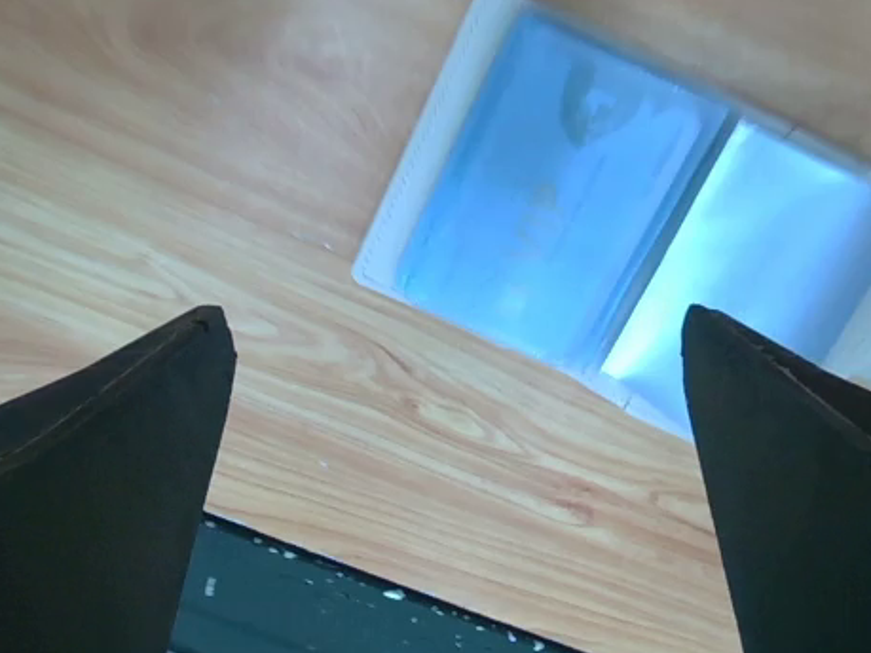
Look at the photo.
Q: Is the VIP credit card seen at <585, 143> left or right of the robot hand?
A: right
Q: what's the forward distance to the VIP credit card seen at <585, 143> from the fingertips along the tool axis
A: approximately 93mm
